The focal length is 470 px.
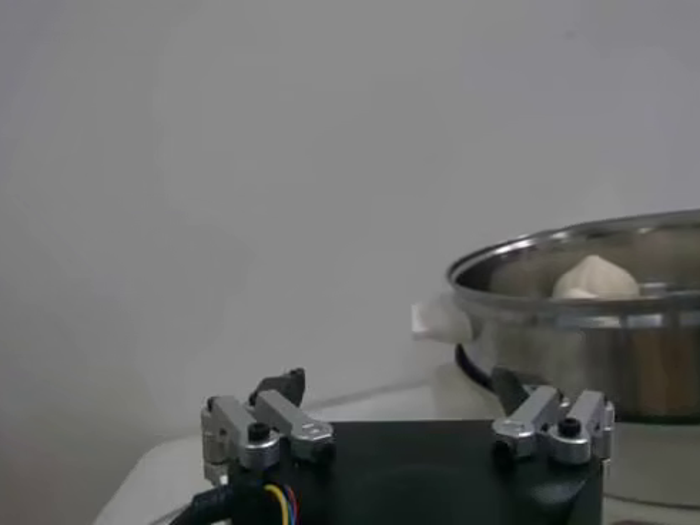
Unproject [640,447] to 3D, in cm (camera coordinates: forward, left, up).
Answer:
(24.9, -16.2, -10.3)

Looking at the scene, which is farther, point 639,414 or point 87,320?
point 87,320

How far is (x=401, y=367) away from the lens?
70.4 cm

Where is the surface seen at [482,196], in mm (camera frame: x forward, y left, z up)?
(663, -191, 95)

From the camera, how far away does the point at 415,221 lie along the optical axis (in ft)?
2.186

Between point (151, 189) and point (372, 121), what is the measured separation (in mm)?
312

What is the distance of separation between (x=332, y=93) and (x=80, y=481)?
676 millimetres

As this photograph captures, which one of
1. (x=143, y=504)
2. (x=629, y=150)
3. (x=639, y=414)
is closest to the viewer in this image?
(x=639, y=414)

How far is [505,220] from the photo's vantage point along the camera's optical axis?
671 millimetres

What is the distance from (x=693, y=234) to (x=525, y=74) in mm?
322

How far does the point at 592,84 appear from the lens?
2.101 ft

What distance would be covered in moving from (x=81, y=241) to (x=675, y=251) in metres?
0.715

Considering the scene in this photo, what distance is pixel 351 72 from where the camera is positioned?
2.057 feet

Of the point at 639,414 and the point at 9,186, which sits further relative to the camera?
the point at 9,186

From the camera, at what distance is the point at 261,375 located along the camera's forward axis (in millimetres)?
698

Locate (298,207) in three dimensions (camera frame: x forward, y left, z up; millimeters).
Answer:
(657, 70, 76)

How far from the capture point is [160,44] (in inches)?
24.16

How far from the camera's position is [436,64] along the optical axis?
629 mm

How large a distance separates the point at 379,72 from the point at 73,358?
586 millimetres

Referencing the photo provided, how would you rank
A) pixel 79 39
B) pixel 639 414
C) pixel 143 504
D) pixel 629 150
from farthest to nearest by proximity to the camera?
1. pixel 629 150
2. pixel 79 39
3. pixel 143 504
4. pixel 639 414

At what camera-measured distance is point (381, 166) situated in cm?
65.1

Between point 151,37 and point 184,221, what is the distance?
0.777ft
